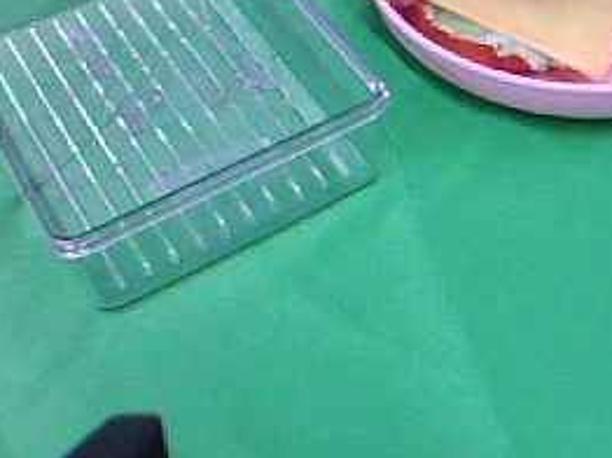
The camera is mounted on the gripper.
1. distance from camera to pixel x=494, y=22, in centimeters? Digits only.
47.7
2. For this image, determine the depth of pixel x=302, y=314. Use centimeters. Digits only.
43.4
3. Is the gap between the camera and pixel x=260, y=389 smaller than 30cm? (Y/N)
N
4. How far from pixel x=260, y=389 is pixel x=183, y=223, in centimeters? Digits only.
6.7
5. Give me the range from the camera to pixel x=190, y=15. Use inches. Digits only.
21.5
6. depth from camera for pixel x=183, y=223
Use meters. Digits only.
0.430
